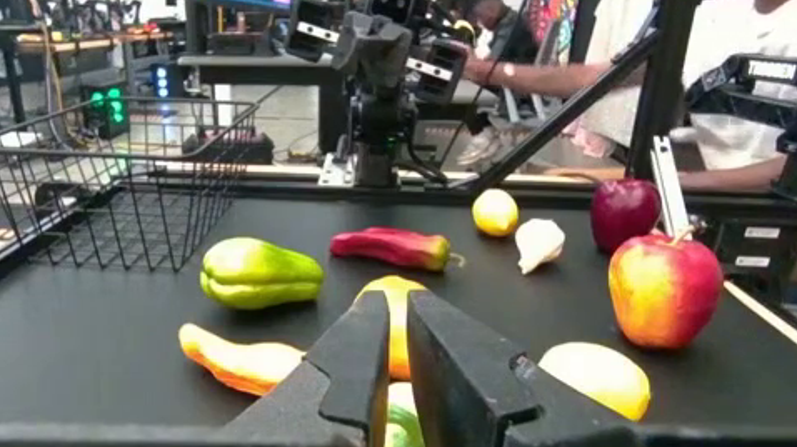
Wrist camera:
Which way does the red chili at column 407, row 249 slide in the picture if it's pulled away from the yellow lemon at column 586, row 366, right or left?
Answer:
left
Turning the photo 90 degrees so its left edge becomes the bottom, would the yellow lemon be below or above the gripper?
Answer:
above
If the red chili at column 407, row 249 and the yellow lemon were lined up directly in front of the lens without changing how far each is from it, which would be at least partly hidden, the yellow lemon or the red chili at column 407, row 249?
Answer:
the red chili
If you index the photo as a matrix with rows counted from the top, does the yellow lemon sit in a later row than the red chili at column 407, row 249?
Answer:
yes
If this image were a map with north pointing down, which of the yellow lemon or the red chili at column 407, row 249 would lie further north?
Answer:
the yellow lemon
If someone said the yellow lemon is nearer the camera than the red chili at column 407, row 249, would they be right or wrong?
Answer:
right
